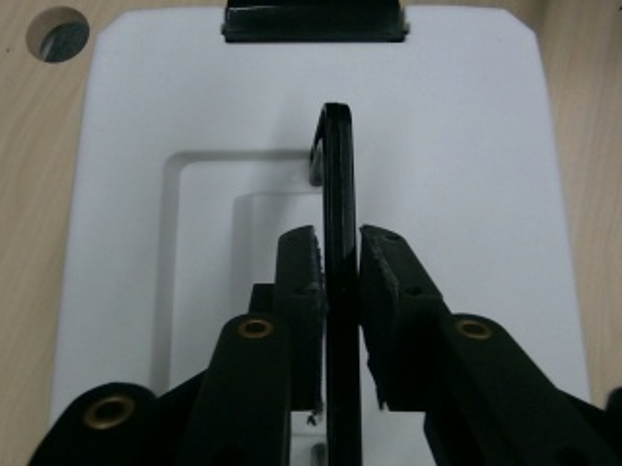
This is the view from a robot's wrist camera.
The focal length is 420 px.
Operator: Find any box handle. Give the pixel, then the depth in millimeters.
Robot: x=337, y=183, 102mm
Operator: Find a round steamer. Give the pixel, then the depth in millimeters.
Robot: I can't spot any round steamer.
